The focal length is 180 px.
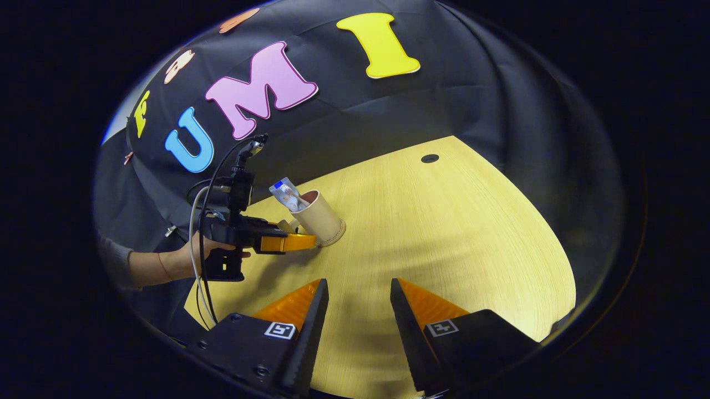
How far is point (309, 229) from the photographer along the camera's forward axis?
352 millimetres

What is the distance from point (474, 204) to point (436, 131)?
374mm

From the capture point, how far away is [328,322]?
0.707ft

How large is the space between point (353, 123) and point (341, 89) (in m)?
0.133

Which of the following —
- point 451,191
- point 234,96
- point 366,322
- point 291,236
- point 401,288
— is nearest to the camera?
point 401,288

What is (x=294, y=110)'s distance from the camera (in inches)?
18.23

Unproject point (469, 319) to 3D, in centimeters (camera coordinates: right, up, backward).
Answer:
(6.3, -7.2, -6.4)

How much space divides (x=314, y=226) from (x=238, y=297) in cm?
31.3

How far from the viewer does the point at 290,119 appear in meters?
0.489

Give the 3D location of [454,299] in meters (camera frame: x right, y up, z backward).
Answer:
(0.125, -0.136, -0.172)

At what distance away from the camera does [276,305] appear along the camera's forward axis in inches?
3.91

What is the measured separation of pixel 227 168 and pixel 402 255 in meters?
0.774

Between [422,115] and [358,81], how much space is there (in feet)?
0.766

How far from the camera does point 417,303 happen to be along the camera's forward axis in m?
0.102

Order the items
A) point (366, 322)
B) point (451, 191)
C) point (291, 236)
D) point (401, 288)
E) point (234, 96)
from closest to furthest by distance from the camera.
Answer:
point (401, 288)
point (366, 322)
point (291, 236)
point (451, 191)
point (234, 96)

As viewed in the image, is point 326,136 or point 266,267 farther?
point 326,136

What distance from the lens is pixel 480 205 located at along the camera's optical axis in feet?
0.874

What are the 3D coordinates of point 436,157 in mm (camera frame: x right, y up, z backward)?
(228, 151, -452)

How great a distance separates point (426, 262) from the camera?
23.8 cm

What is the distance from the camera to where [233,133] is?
49.2 cm

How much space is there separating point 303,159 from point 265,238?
45.5cm

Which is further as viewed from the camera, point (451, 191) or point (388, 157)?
point (388, 157)
